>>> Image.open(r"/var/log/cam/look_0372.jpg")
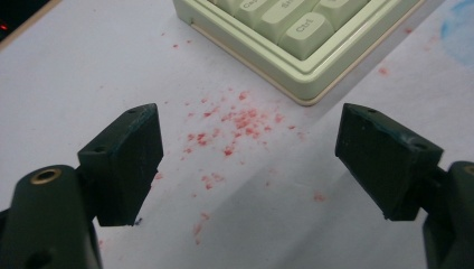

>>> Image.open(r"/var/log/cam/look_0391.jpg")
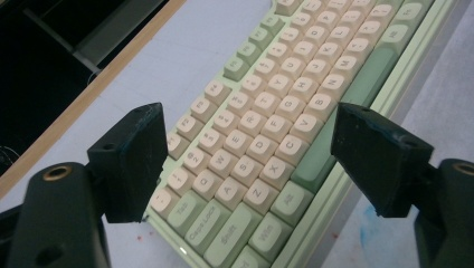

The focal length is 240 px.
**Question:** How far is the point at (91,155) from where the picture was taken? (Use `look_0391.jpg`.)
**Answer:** 7.2 cm.

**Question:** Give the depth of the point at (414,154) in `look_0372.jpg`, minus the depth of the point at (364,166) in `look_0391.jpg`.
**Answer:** -2.0 cm.

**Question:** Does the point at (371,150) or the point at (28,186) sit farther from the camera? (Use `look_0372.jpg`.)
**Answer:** The point at (371,150).

